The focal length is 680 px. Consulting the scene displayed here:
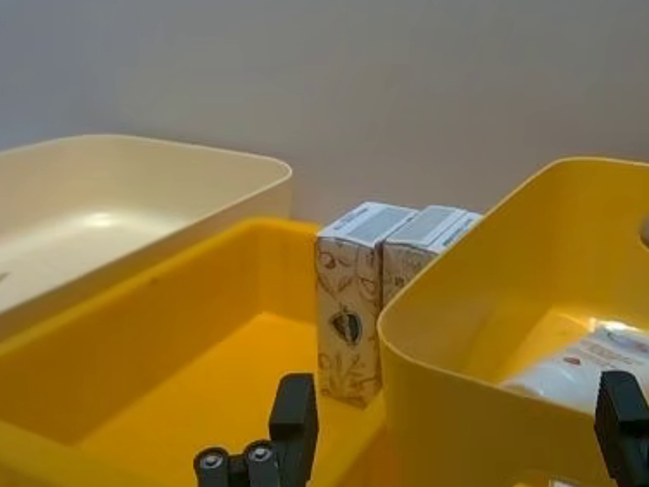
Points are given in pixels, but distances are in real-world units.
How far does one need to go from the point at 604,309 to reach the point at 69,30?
532 mm

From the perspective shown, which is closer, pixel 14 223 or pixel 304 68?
pixel 304 68

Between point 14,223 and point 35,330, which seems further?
point 14,223

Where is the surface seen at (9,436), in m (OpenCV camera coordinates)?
(-0.112, 0.069, 0.258)

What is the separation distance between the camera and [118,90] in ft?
2.149

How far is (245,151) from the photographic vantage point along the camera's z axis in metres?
0.603

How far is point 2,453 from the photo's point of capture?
25.0 centimetres

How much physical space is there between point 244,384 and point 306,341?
0.189 ft

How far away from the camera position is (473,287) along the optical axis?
326 mm

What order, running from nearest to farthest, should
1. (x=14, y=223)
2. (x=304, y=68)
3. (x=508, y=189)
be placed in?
(x=508, y=189), (x=304, y=68), (x=14, y=223)

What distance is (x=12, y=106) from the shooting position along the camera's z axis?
73.5 centimetres

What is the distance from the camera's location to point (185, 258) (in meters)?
0.410

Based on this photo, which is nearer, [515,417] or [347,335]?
[515,417]

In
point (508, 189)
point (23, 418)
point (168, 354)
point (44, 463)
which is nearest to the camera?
point (44, 463)

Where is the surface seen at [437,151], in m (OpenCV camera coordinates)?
(0.086, -0.070, 0.509)

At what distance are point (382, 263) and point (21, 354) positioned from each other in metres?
0.171

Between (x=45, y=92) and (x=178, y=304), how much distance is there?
0.395 metres

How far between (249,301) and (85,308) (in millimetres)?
133

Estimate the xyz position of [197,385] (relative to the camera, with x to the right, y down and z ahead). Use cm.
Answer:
(-7.3, 8.3, 40.7)

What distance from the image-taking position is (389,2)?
0.491 metres

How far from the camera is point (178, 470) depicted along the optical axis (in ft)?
1.125

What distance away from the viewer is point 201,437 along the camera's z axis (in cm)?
36.5

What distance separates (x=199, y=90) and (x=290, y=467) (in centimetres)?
50.2
